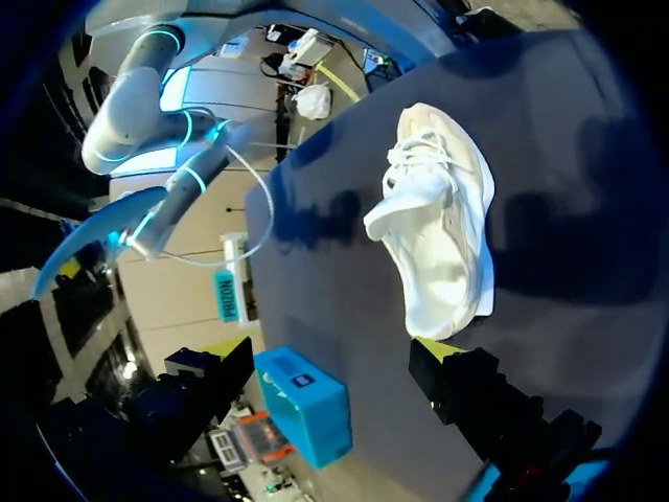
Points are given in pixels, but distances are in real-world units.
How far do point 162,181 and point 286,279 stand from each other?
1.730 metres

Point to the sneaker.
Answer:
(444,242)

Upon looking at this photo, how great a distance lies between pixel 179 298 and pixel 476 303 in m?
2.441

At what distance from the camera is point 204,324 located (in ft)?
6.792

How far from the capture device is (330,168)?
0.458 m

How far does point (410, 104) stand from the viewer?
0.277 m

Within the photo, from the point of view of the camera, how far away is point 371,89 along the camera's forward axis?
0.817 meters

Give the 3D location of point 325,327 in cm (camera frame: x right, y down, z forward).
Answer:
(-1.8, 18.2, 54.2)

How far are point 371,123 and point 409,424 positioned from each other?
59.2 centimetres

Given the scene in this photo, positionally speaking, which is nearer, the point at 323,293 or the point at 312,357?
the point at 323,293

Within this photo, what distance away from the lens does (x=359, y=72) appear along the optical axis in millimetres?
1242

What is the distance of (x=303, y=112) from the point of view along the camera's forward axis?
1550 mm

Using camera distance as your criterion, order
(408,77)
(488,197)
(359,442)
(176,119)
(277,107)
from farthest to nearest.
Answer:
(277,107) → (359,442) → (176,119) → (408,77) → (488,197)

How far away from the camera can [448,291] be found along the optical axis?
199 millimetres

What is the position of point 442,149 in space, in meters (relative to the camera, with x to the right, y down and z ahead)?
(0.115, -0.112, 0.191)

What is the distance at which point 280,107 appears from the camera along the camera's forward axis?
2.120 m

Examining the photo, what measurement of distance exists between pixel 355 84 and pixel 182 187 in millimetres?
1531

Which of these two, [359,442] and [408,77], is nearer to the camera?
[408,77]
